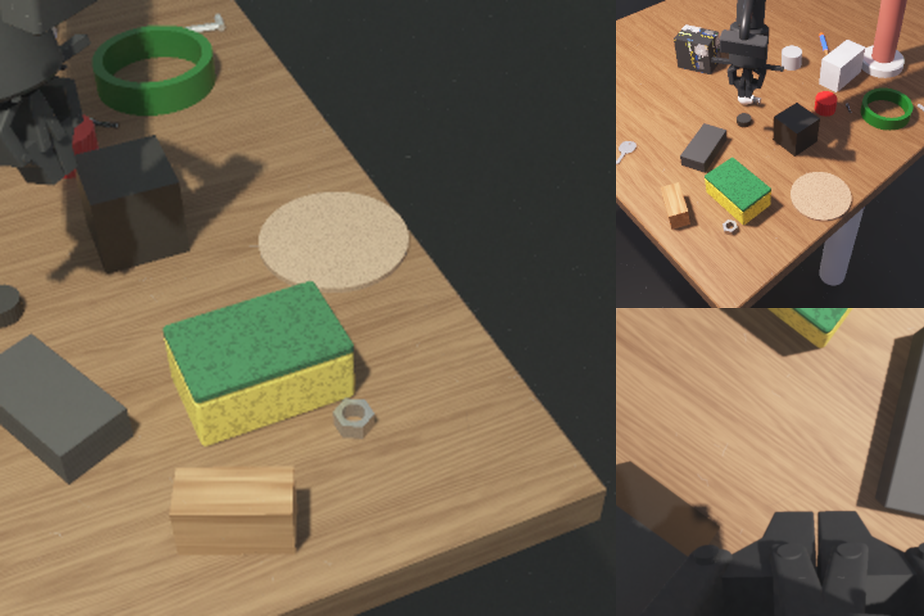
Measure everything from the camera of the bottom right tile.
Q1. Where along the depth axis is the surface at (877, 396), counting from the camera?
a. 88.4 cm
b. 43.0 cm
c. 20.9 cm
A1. c

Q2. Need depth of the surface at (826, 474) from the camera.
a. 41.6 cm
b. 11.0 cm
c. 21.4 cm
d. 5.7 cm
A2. c

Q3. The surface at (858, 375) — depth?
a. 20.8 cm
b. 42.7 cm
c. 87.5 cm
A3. a

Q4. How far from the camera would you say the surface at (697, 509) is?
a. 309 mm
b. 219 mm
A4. b

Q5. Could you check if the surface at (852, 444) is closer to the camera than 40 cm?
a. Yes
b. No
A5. a

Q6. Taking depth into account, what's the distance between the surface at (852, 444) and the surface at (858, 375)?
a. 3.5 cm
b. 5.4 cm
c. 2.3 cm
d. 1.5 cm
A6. a

